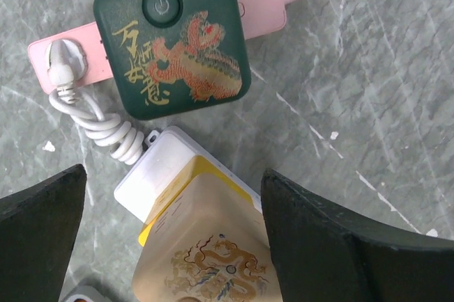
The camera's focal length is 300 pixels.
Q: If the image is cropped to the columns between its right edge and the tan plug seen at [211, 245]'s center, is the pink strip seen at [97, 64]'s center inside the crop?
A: no
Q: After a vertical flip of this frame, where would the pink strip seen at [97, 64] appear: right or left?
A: left
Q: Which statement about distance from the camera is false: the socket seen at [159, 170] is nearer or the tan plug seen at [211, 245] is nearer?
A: the socket is nearer
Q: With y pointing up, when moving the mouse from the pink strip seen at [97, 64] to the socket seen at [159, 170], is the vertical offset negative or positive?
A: negative
